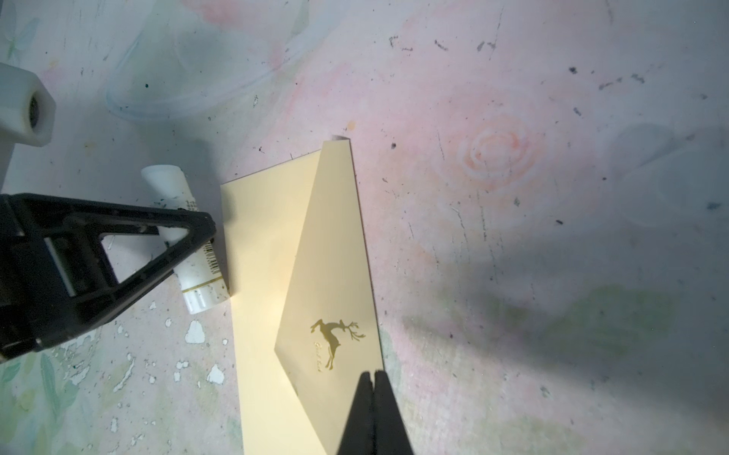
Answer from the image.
How far is point (461, 269) from where the picture was taken (cm)?

14.0cm

Is point (104, 396) nearer to the camera than point (248, 87), or the other way round?

point (248, 87)

In this picture, how far from the camera is the envelope seen at (261, 243) (cm)?

18.5cm

Estimate depth: the glue stick seen at (200, 256). Give it in cm.

17.2cm

Tell me which of point (240, 362) and point (107, 340) is more distant from the lens.

point (107, 340)

